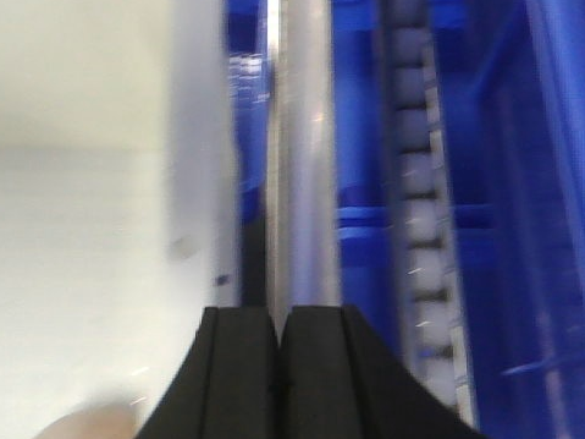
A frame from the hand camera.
**Determine whether the surface at 93,16 is positioned farther from the camera than the roller track located at 423,223. Answer yes or no.**
No

**Which sits closer to the camera, the surface at 213,275 or the surface at 539,234, in this frame?**
The surface at 213,275

**Report the depth value at the surface at 121,254. [inches]**
~15.3 inches

**need distance the roller track located at 423,223 to the surface at 213,275
[inches]**
~10.5 inches

**Kindly provide the distance between the surface at 27,256 and the surface at 539,234. [inches]**
~12.0 inches

